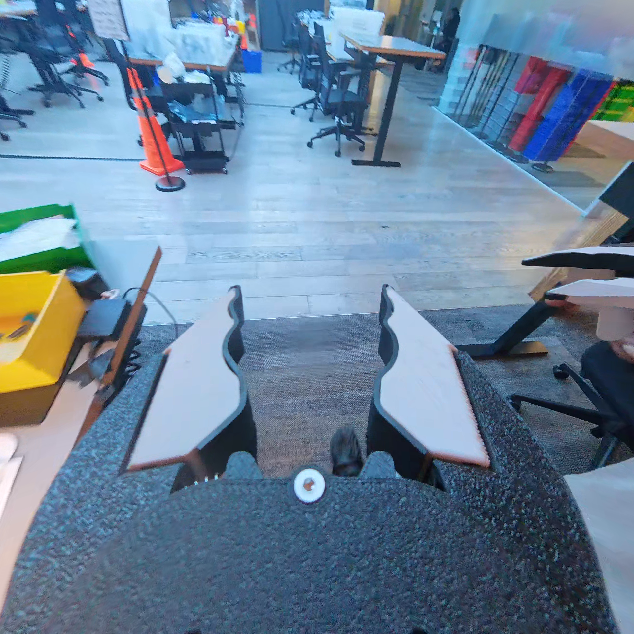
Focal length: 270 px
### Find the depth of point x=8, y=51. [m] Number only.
3.76

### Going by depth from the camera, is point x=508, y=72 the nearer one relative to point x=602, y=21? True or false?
false

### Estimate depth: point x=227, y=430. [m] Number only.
0.07

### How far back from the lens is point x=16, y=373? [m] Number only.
0.44

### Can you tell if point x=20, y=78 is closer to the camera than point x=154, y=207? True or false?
false

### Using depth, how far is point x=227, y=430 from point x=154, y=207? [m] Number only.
2.56

